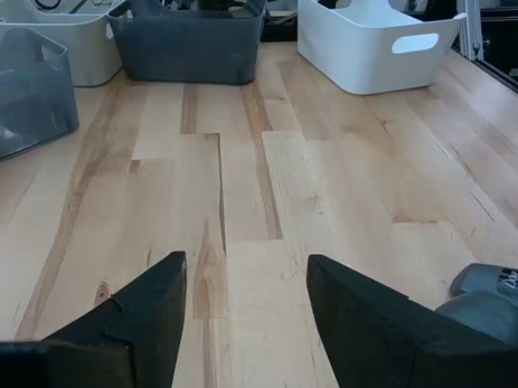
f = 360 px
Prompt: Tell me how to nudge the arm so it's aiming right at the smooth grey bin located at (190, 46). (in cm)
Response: That's 4.0 centimetres to the left and 8.6 centimetres up.

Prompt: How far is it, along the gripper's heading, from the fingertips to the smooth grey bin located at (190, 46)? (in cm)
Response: About 37.9 centimetres along the axis.

